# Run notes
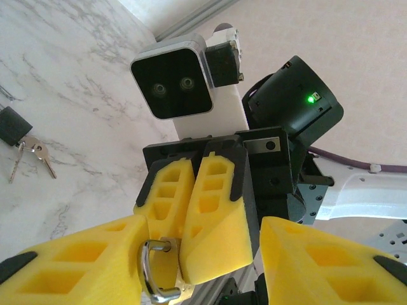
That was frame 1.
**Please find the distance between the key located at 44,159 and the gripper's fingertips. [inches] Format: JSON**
{"result_in": 9.0}

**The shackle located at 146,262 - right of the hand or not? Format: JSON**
{"result": false}

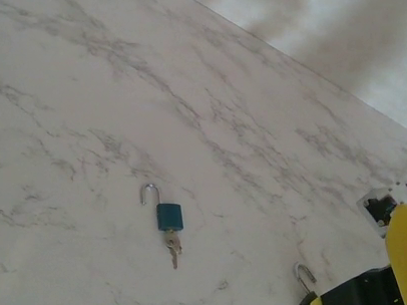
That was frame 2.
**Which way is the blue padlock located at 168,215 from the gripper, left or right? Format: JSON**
{"result": "left"}

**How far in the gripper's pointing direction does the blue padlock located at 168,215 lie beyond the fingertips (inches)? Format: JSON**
{"result_in": 8.3}

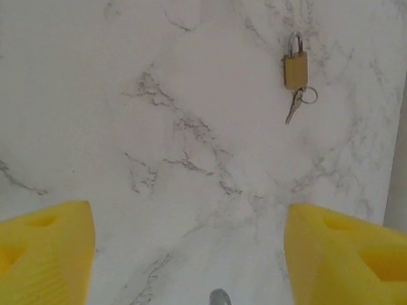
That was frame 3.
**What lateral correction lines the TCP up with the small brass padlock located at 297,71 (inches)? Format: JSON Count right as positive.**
{"right_in": 3.1}

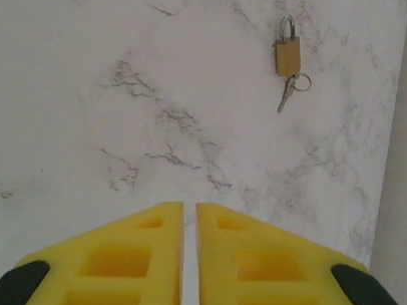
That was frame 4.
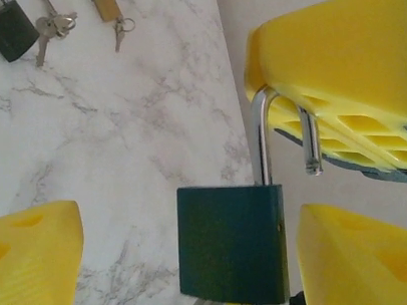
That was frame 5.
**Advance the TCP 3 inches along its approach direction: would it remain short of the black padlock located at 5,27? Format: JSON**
{"result": true}

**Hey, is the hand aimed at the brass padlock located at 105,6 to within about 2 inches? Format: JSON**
{"result": false}

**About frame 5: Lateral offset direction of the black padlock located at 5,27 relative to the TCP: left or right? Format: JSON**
{"result": "left"}

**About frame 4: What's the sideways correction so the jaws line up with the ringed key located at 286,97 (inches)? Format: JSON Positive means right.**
{"right_in": 2.9}

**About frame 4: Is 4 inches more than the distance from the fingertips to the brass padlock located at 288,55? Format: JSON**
{"result": false}

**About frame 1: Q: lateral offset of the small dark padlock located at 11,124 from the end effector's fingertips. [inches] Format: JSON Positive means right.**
{"right_in": -7.1}

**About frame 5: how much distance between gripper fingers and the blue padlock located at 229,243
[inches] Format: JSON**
{"result_in": 0.6}

